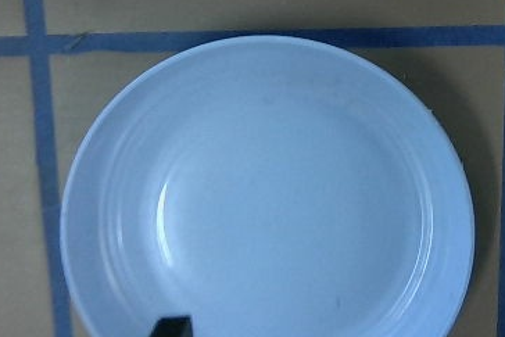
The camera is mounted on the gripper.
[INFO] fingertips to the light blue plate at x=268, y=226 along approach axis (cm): 17
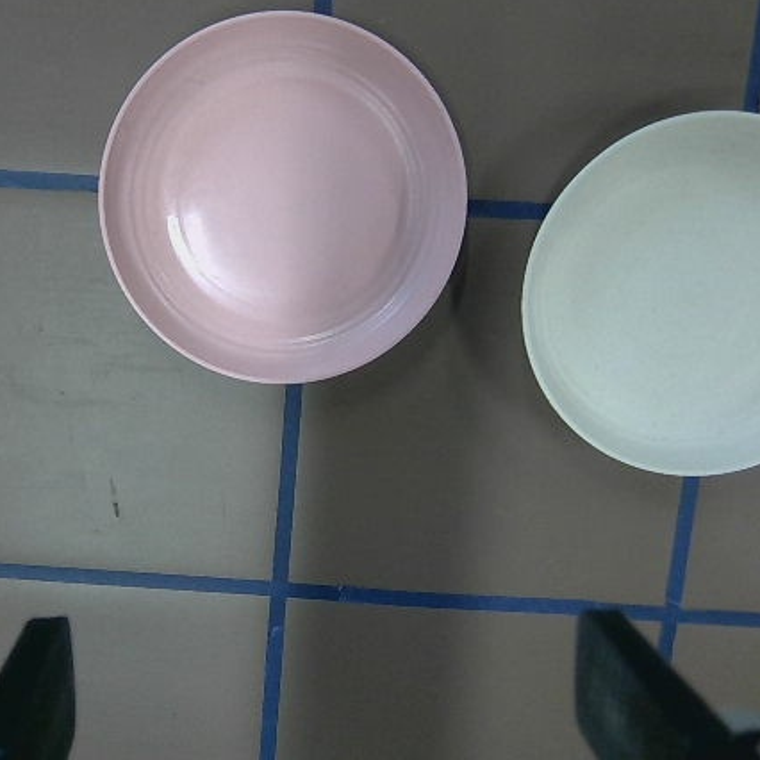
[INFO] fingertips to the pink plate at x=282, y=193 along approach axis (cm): 33
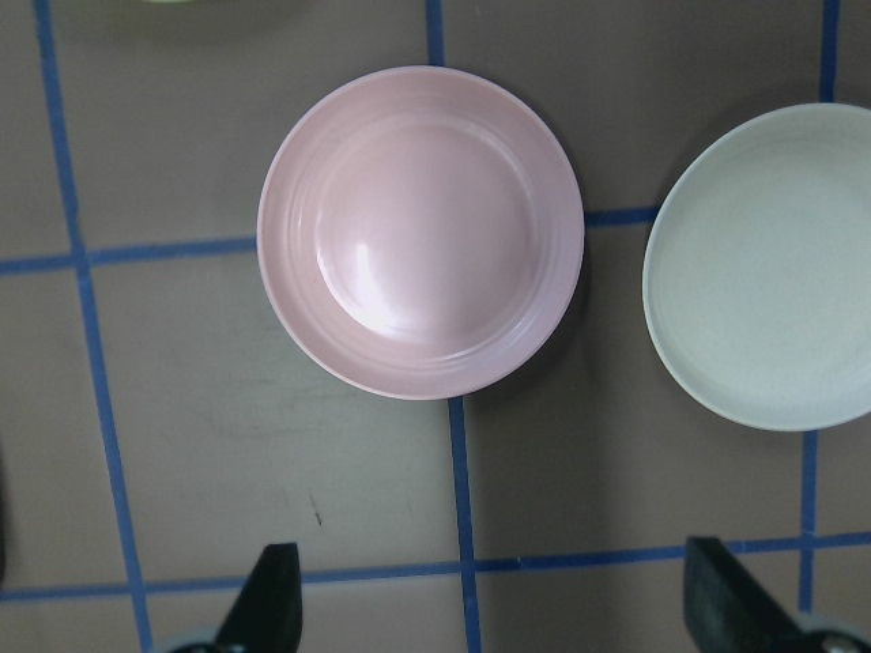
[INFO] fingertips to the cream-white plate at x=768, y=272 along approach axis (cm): 25
